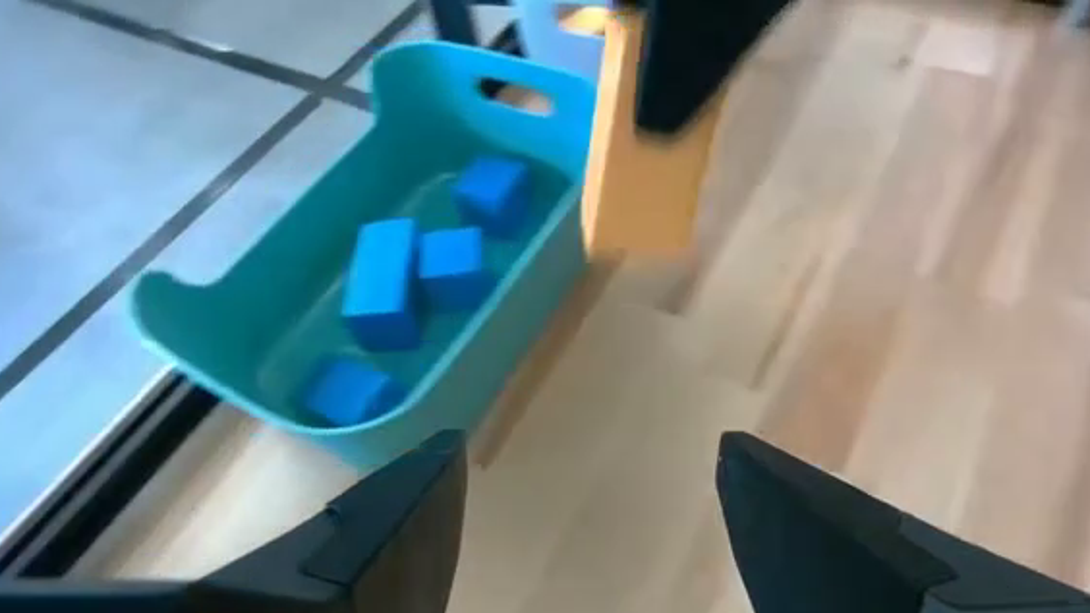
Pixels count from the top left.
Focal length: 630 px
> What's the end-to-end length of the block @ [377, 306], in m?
Somewhere around 0.065m.
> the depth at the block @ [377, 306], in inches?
11.3in from the camera.
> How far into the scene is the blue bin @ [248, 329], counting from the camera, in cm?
30.3cm from the camera.
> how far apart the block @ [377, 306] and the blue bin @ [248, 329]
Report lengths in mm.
About 70mm.
